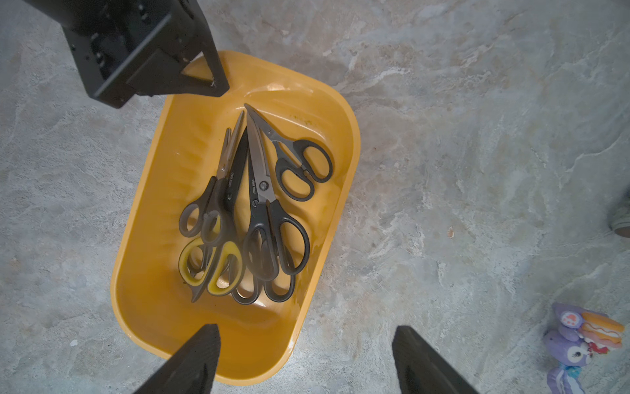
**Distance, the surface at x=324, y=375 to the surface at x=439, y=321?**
I get 14.2 cm.

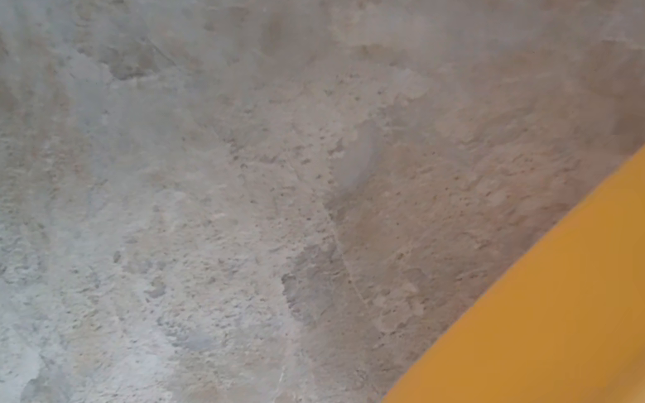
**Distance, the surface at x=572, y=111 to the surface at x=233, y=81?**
I get 7.8 cm.

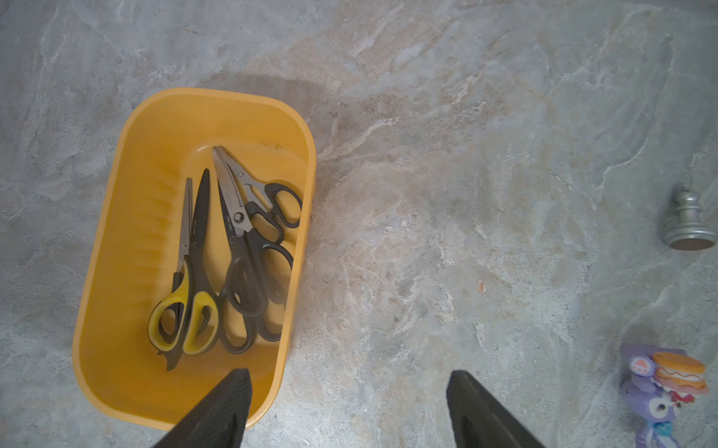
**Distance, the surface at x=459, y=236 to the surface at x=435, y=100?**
I get 13.8 cm.

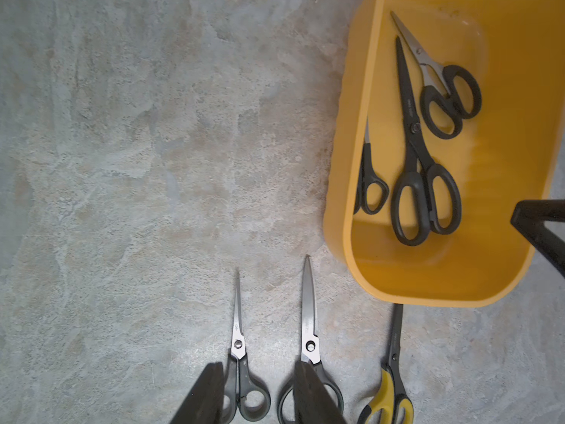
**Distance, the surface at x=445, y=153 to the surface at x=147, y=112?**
I get 26.8 cm.

